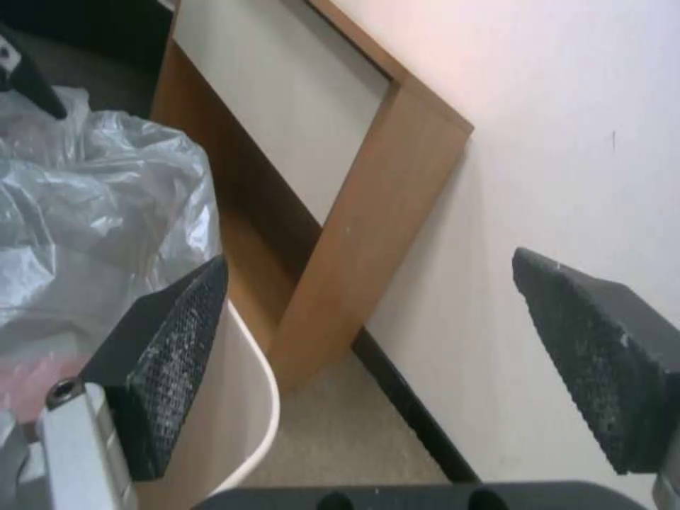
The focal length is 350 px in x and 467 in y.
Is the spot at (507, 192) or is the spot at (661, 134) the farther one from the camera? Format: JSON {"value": "spot at (507, 192)"}
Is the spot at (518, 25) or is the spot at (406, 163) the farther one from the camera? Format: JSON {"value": "spot at (518, 25)"}
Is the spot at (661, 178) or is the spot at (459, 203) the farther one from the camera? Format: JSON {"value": "spot at (459, 203)"}
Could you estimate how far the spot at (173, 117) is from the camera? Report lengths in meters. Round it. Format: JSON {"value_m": 0.64}
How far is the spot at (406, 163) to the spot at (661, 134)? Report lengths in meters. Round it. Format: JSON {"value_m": 0.37}
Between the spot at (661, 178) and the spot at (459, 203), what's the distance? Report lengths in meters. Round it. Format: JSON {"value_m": 0.29}
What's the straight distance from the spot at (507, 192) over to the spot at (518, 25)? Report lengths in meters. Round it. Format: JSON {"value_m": 0.21}
